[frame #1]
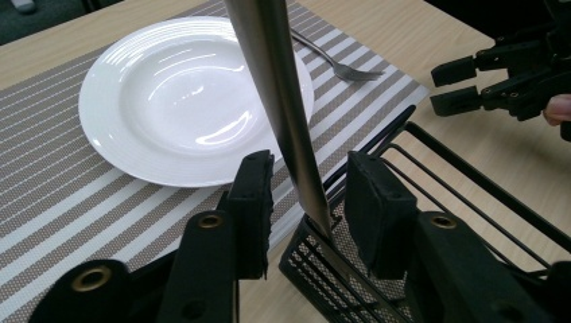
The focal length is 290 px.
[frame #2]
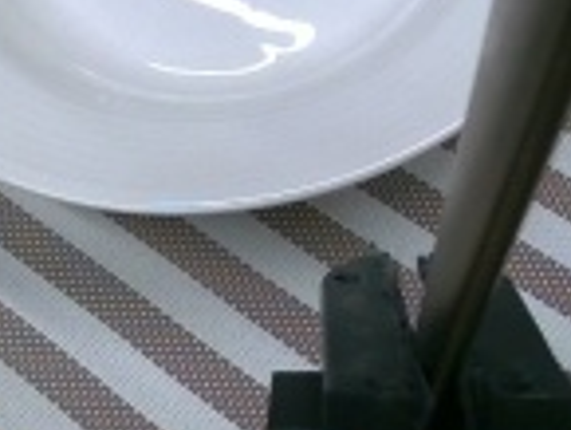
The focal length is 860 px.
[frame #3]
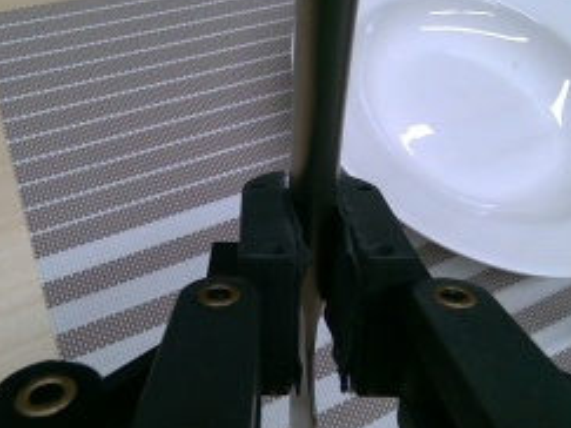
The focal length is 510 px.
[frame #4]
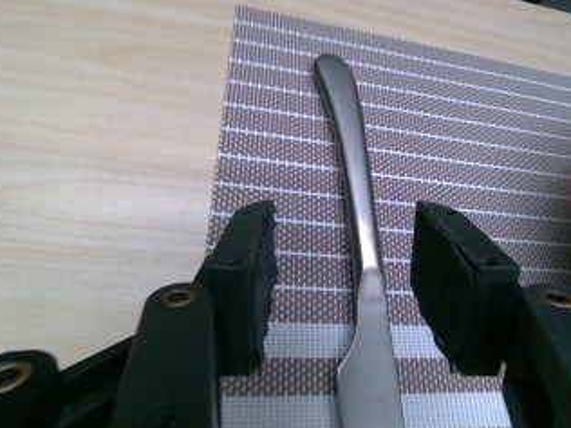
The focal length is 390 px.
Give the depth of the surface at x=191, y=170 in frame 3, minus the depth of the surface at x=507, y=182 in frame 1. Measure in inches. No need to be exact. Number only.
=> -2
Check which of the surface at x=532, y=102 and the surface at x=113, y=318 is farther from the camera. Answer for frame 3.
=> surface at x=532, y=102
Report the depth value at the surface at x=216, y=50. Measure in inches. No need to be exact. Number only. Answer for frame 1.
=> 13
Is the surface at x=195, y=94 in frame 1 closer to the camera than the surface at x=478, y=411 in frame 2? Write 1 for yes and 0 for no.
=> 0
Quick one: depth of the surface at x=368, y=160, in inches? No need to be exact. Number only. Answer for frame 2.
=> 8
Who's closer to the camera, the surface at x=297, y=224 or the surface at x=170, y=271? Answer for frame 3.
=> surface at x=297, y=224
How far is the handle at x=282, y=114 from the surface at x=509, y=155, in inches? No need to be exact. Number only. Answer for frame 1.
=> 14
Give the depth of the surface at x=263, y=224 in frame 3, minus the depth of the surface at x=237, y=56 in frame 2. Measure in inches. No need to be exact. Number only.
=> -6
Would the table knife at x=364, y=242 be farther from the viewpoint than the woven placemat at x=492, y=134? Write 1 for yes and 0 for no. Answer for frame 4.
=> 0
